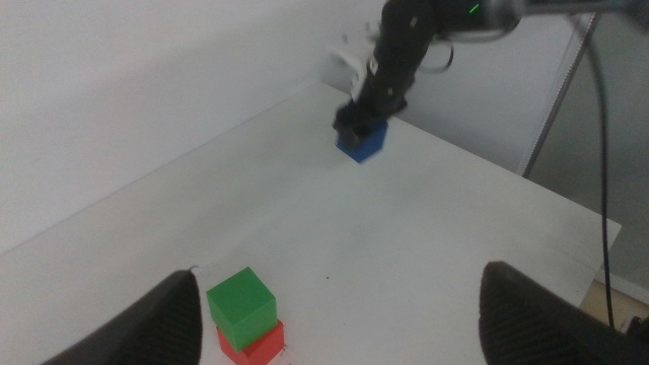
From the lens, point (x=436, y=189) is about 71.6 centimeters away.
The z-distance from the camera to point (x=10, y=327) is 54.0 centimeters.
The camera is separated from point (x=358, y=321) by 54.9 centimeters.
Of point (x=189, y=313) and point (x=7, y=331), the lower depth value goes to point (x=189, y=313).
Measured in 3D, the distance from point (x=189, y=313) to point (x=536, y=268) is 59.3 centimeters.
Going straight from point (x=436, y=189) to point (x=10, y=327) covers 59.3 centimeters.
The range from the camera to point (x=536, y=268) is 60.9 centimeters.
